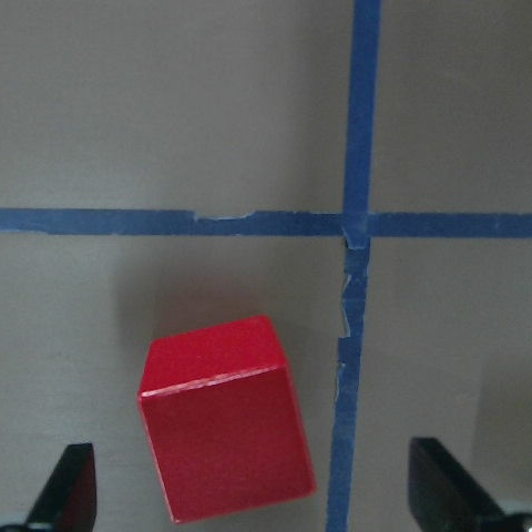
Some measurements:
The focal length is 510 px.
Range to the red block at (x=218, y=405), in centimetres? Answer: about 15.9 centimetres
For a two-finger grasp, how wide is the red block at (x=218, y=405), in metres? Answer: about 0.048 metres
